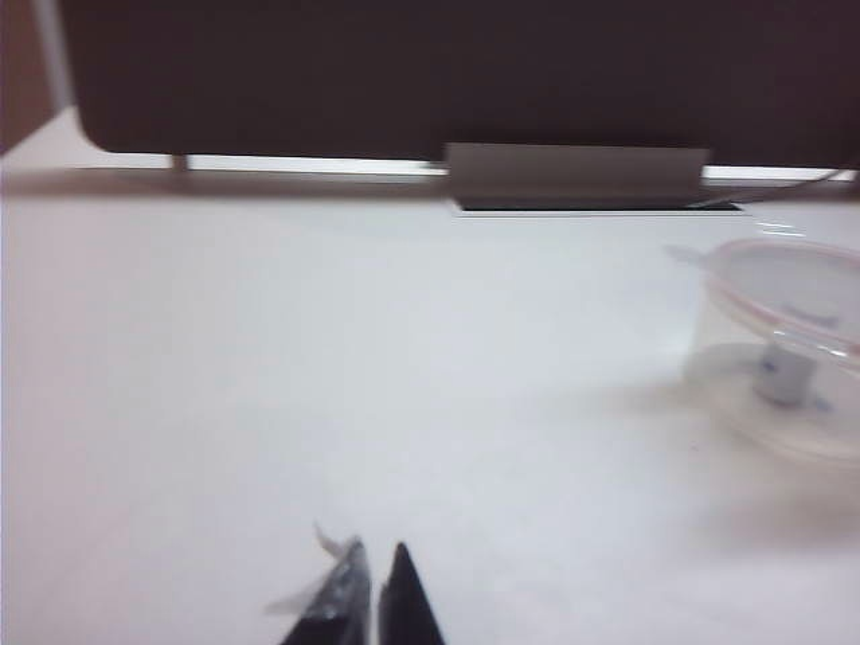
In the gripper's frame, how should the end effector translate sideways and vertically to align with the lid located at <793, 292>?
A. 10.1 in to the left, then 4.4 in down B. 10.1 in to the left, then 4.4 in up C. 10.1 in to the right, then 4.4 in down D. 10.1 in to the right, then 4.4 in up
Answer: C. 10.1 in to the right, then 4.4 in down
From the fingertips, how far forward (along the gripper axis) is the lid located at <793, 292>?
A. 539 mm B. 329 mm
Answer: B. 329 mm
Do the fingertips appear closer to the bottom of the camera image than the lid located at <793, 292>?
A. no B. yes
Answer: B. yes
